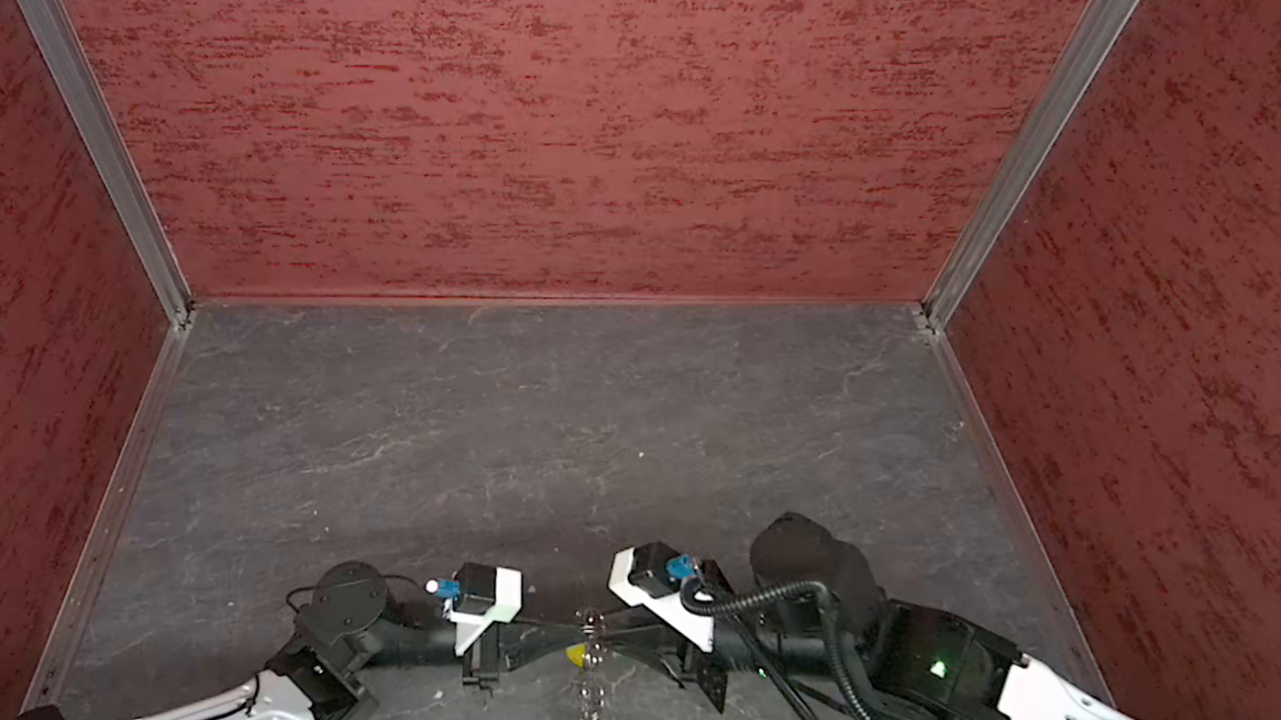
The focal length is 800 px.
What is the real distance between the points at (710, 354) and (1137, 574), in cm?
56.2
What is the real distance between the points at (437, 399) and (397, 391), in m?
0.058
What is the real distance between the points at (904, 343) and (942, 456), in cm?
20.6
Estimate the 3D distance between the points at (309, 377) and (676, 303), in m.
0.569
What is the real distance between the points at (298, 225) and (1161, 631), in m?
1.161
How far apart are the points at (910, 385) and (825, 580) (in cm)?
79.2
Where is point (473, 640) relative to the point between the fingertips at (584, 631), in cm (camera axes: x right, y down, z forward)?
-9.1, -0.9, -5.0
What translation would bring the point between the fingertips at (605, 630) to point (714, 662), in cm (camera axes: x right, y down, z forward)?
7.4, 0.0, -7.7
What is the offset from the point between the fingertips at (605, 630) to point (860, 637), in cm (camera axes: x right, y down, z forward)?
15.1, -4.5, -15.7
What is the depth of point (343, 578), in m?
0.613
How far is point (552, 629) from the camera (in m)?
0.661
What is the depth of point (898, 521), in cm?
100.7
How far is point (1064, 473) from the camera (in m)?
0.999
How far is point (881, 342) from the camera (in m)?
1.203
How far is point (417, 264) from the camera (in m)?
1.215
